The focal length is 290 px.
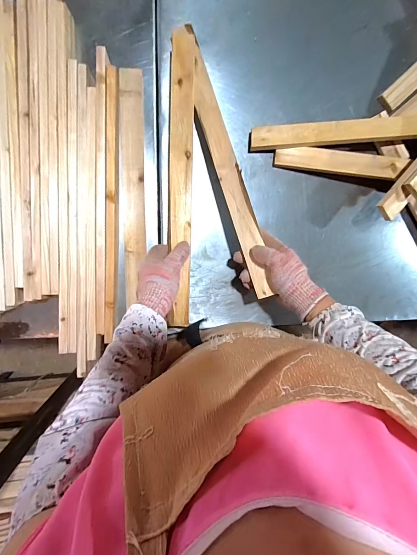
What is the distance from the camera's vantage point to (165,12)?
0.52 meters

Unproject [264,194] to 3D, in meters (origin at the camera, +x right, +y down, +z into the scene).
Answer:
(0.111, -0.166, 0.574)

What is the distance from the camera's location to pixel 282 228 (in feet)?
1.93

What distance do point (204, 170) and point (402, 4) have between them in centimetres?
53.4

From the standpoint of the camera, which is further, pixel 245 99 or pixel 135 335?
pixel 245 99

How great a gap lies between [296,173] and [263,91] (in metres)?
0.17

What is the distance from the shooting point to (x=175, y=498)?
6.30 inches

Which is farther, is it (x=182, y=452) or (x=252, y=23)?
(x=252, y=23)

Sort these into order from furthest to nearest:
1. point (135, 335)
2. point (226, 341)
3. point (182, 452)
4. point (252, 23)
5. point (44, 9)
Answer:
point (252, 23)
point (44, 9)
point (135, 335)
point (226, 341)
point (182, 452)

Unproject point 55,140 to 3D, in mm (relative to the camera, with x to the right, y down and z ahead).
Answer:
(-255, -229, 479)

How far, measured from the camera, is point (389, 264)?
0.62 metres

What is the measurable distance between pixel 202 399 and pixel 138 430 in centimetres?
5.0

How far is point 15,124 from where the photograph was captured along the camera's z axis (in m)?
0.47

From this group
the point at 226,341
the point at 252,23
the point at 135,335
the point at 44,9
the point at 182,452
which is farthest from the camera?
the point at 252,23

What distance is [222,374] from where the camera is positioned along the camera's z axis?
242 millimetres

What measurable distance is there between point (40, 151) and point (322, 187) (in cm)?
52.3

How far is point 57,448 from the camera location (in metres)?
0.30

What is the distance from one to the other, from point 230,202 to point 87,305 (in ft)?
1.01

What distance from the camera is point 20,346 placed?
3.900 feet

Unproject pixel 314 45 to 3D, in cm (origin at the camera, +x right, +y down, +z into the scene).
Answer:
(21.2, -46.5, 57.6)

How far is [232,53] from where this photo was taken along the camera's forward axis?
21.59 inches

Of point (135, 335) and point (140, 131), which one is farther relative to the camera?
point (140, 131)

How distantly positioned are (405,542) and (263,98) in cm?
64.2
